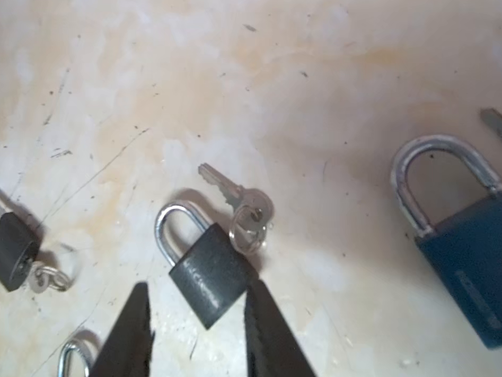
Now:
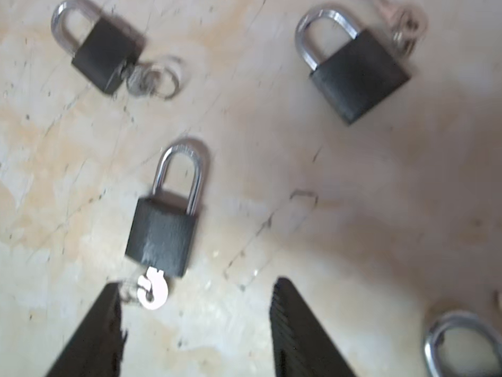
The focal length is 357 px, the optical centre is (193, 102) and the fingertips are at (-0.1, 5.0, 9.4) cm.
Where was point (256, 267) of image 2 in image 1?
out of view
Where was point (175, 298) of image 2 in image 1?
out of view
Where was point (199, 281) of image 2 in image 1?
out of view
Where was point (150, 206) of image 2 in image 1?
out of view
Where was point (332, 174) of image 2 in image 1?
[207, 375]
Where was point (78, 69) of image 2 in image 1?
out of view
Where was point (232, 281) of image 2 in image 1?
out of view
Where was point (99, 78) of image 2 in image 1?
[3, 275]
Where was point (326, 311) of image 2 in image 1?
out of view
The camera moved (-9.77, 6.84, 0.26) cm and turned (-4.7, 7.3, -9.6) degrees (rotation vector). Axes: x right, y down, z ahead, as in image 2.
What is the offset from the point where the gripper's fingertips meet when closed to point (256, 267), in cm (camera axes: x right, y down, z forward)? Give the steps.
Match in image 1: out of view, so can't triangulate
Depth ≈ 17.1 cm
Right of the camera ≈ 3.0 cm
Down from the camera ≈ 7.4 cm
From the fingertips = (right, down, depth) - fingertips = (3.0, 7.4, 17.1) - (-0.1, 5.0, 9.4) = (3.1, 2.4, 7.7) cm
Between the fingers? no
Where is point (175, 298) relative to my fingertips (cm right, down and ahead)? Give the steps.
Match in image 1: out of view, so can't triangulate
Depth ≈ 18.1 cm
Right of the camera ≈ -0.9 cm
Down from the camera ≈ 9.3 cm
From the fingertips = (right, down, depth) - fingertips = (-0.9, 9.3, 18.1) - (-0.1, 5.0, 9.4) = (-0.8, 4.3, 8.7) cm
Between the fingers? no
